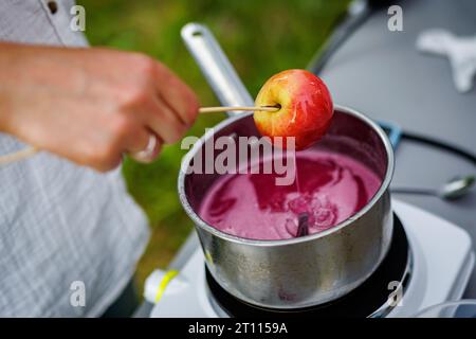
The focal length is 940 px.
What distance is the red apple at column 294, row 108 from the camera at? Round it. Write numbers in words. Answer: seventy-five centimetres
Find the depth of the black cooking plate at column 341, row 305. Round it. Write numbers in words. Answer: seventy-seven centimetres
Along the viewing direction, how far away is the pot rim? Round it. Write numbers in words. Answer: sixty-nine centimetres
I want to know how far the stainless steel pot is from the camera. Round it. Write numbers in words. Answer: seventy-one centimetres
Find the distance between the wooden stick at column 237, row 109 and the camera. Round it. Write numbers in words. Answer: seventy-three centimetres
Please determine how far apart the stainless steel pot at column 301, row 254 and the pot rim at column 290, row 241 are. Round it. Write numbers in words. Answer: two centimetres
